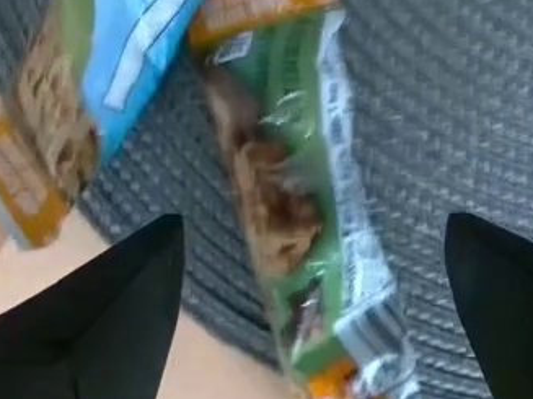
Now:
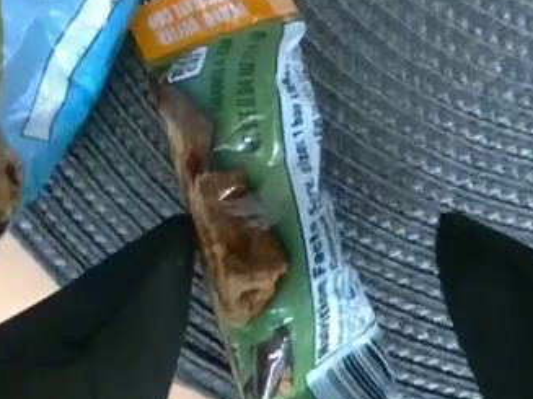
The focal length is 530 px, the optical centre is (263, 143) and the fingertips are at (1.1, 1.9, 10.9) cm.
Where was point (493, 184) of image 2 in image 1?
[507, 168]
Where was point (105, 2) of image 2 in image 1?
out of view
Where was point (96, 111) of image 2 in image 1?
[160, 89]
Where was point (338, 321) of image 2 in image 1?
[361, 277]
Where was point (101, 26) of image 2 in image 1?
[178, 9]
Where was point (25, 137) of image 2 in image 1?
[104, 107]
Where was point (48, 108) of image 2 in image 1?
[125, 81]
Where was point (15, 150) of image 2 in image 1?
[96, 118]
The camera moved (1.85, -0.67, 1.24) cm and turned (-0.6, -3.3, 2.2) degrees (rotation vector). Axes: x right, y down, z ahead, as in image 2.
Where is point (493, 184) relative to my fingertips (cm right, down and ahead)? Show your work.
In image 1: (507, 168)
Lens distortion: small
With the camera's turn undone = (507, 168) rotated by (0.6, 3.3, -2.2) degrees = (546, 153)
Shift in x = 546 - 493 = 53 px
Pixels from centre = 546 - 263 = 283 px
Depth = (focal length · move right - pixels from centre · move ahead) / shift = (530 · 1.85 - 283 · 1.24) / 53 = (980.5 - 350.92) / 53 = 629.58 / 53 = 11.9 cm
Right of the camera = (x - centre x) · depth / focal length = (493 - 263) · 11.9 / 530 = 5.2 cm
Down from the camera = (y - centre y) · depth / focal length = (184 - 143) · 11.9 / 530 = 0.9 cm
From the fingertips = (right, down, depth) - fingertips = (5.2, 0.9, 11.9) - (1.1, 1.9, 10.9) = (4.1, -1.0, 1.0) cm
Between the fingers? maybe
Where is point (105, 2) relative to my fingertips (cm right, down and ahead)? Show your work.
In image 1: out of view, so can't triangulate
Depth ≈ 9.6 cm
Right of the camera = (x - centre x) · depth / focal length = (105 - 263) · 9.6 / 530 = -2.9 cm
Down from the camera = (y - centre y) · depth / focal length = (2 - 143) · 9.6 / 530 = -2.6 cm
From the fingertips = (right, down, depth) - fingertips = (-2.9, -2.6, 9.6) - (1.1, 1.9, 10.9) = (-4.0, -4.5, -1.3) cm
Between the fingers? no
